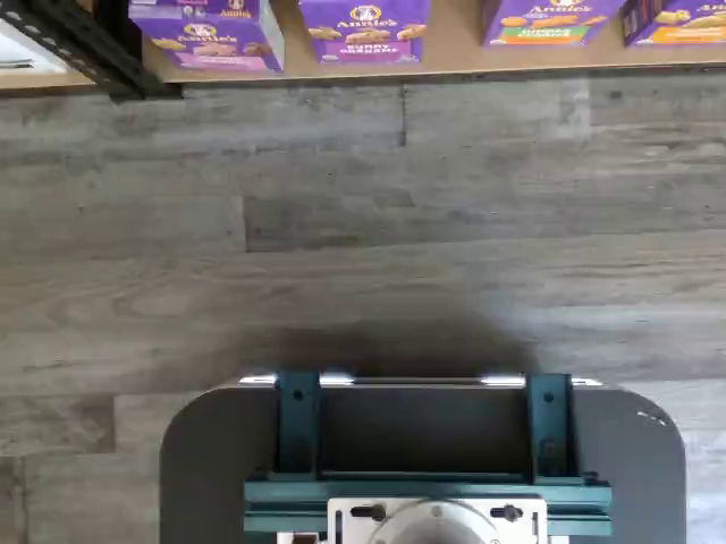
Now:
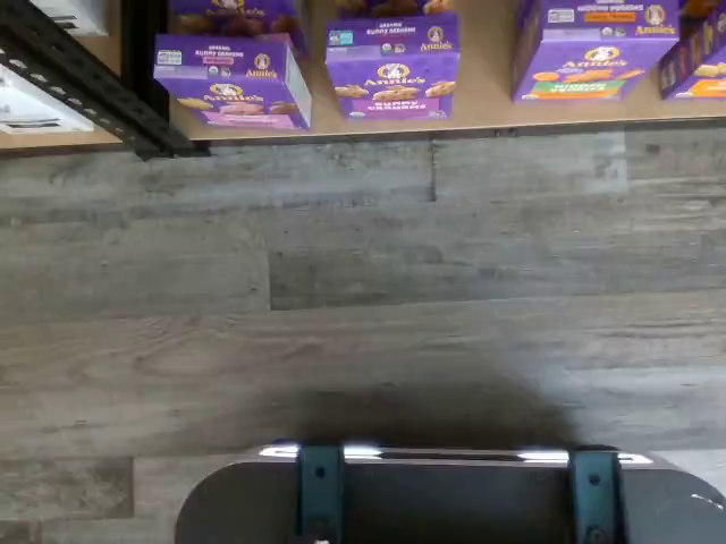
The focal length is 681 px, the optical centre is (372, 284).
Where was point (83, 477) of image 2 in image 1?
[64, 414]
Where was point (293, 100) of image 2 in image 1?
[266, 41]
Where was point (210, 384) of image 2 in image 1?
[188, 324]
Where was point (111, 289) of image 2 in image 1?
[87, 232]
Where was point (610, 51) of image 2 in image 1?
out of view
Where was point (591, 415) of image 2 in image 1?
[552, 349]
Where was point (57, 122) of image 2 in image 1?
[30, 64]
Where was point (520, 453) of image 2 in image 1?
[482, 379]
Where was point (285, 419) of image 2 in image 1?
[261, 357]
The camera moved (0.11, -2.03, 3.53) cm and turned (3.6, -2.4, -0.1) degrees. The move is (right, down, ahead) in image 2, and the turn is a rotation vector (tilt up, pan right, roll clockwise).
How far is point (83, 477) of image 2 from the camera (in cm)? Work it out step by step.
In image 1: (64, 414)
Lens distortion: small
With the camera's turn undone = (64, 414) rotated by (-3.6, 2.4, 0.1) degrees = (93, 456)
Parallax in y = 456 - 477 = -21 px
Pixels from centre = 456 - 284 = 172 px
Depth = (focal length * move down - pixels from centre * move ahead) / parallax = (681 * (-2.03) - 172 * 3.53) / (-21) = (-1382.43 - 607.16) / (-21) = -1989.59 / (-21) = 94.7 cm
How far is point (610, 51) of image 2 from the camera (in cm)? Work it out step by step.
In image 1: out of view, so can't triangulate
Estimated depth ~ 72.4 cm
